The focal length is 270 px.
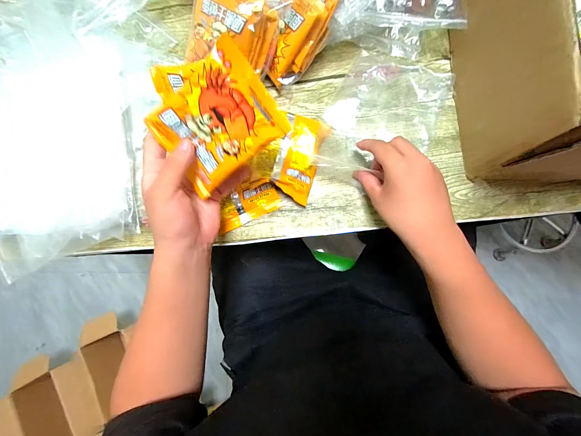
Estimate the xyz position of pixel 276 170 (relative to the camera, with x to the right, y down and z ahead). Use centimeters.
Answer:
(-1.7, -6.1, 34.1)

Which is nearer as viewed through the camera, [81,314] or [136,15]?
[136,15]

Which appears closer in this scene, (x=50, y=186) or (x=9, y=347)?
(x=50, y=186)

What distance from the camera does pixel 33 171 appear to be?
37.1cm

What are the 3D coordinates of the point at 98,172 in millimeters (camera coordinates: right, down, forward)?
(-308, -72, 429)

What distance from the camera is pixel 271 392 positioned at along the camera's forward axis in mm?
338

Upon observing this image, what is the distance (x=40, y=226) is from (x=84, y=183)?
84 mm

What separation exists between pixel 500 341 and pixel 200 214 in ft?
1.16

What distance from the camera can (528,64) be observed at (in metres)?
0.25

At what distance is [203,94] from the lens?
0.24 meters

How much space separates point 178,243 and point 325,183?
20.4cm

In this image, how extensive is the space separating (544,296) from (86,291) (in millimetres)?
1818

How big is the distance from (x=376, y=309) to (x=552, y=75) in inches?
13.13

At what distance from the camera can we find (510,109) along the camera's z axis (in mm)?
275

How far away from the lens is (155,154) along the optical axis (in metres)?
0.28

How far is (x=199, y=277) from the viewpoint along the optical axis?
30.3cm

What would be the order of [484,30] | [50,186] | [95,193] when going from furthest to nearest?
1. [95,193]
2. [50,186]
3. [484,30]

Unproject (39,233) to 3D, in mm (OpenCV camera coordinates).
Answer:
(-348, 21, 372)

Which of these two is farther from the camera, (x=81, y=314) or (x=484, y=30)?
(x=81, y=314)

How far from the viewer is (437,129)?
1.214 ft

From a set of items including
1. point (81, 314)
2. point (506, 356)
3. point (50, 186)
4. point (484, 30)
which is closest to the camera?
point (506, 356)

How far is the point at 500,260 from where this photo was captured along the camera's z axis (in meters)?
1.03

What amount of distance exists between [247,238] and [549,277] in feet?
4.02
